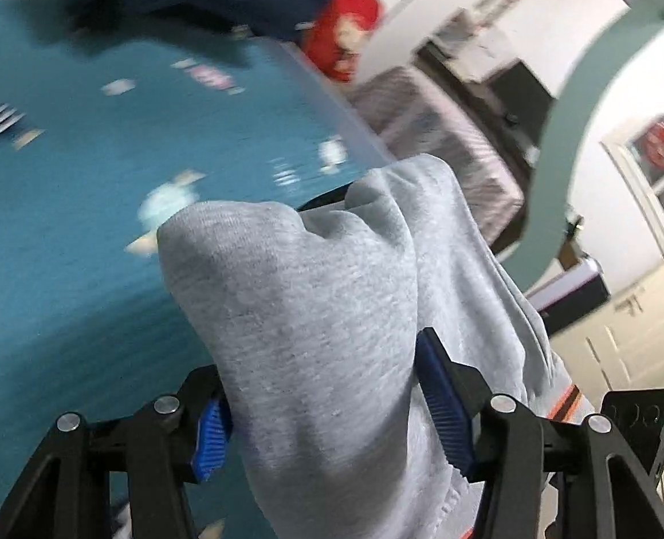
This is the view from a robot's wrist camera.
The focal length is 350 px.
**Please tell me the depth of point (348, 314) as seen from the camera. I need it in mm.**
Its depth is about 93mm.

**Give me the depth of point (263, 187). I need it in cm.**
Around 63.0cm.

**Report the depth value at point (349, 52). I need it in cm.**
The camera is 123.2cm from point (349, 52).

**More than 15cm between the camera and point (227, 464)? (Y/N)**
Y.

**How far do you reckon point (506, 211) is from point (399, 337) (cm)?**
100.3cm or so.

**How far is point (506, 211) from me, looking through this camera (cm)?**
Roughly 95.2cm from the viewpoint.

